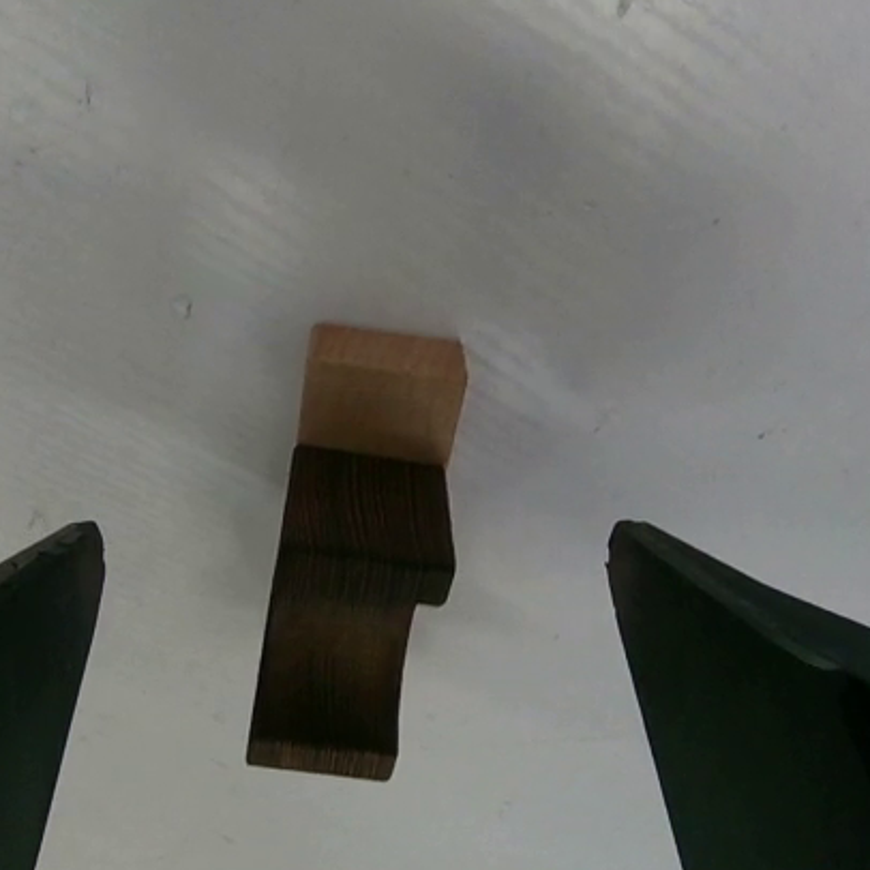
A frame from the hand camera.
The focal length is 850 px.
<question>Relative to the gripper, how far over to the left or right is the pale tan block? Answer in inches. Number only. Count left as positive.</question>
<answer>-0.2</answer>
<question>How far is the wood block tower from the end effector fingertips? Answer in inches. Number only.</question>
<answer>0.6</answer>
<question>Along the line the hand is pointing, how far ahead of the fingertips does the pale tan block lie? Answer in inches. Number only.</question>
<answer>0.8</answer>
